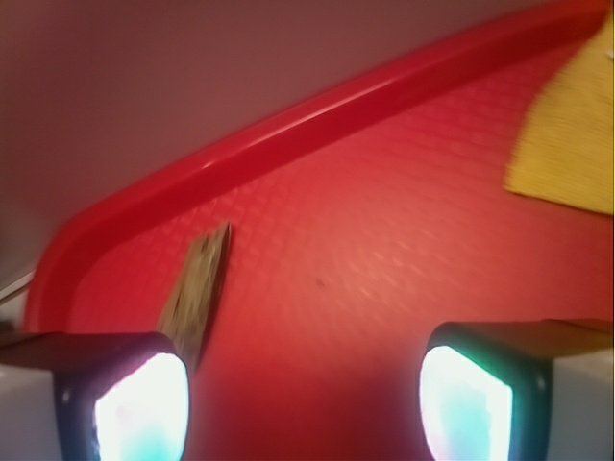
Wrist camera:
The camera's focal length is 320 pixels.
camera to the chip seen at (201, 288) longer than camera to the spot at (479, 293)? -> Yes
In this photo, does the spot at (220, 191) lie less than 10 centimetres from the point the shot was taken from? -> No
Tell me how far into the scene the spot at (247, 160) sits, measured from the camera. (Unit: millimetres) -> ~174 millimetres
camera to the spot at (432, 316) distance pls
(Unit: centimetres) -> ~14.1 centimetres
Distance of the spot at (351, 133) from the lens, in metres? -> ~0.172 metres
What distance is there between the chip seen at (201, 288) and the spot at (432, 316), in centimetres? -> ~11.2 centimetres
